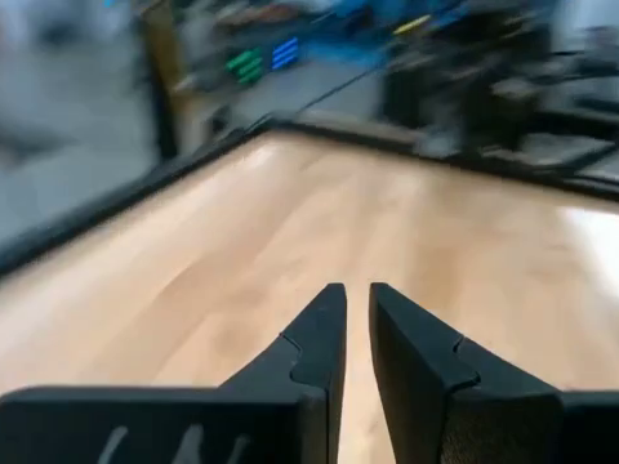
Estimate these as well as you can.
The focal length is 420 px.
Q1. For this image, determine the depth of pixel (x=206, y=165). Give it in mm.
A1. 615 millimetres

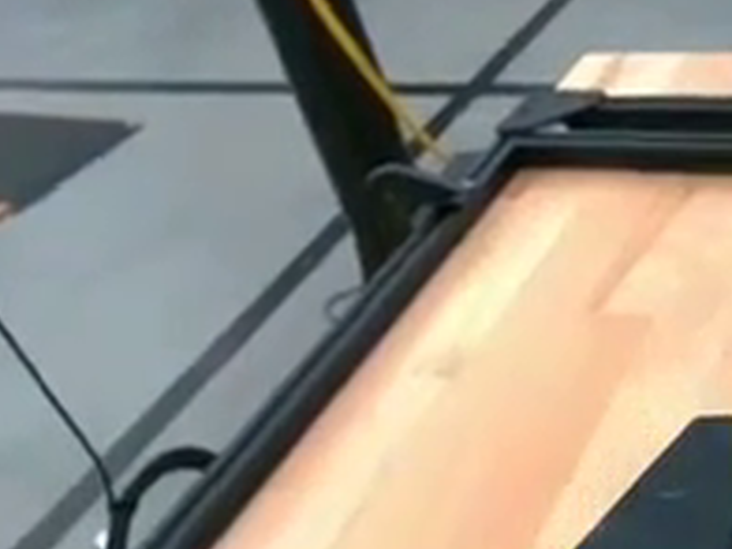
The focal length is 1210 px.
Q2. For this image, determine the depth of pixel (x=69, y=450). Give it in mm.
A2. 2311 millimetres

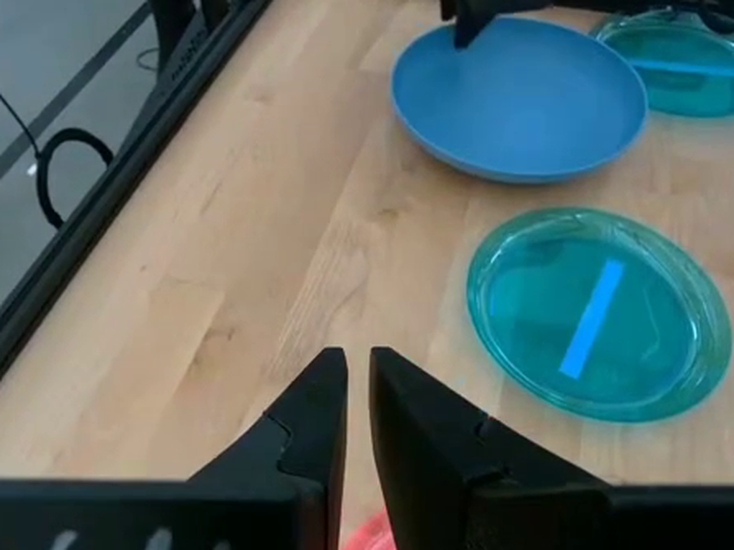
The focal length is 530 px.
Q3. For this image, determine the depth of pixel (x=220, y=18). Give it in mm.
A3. 544 millimetres

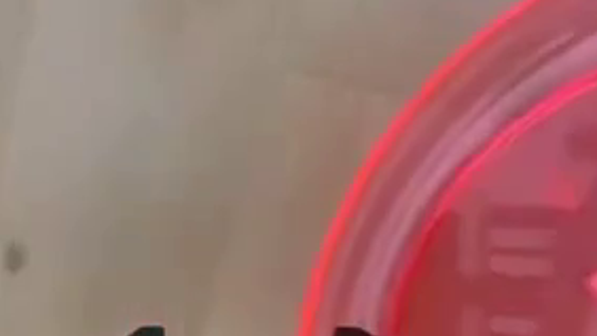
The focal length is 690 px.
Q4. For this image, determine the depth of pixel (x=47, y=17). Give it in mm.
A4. 123 millimetres

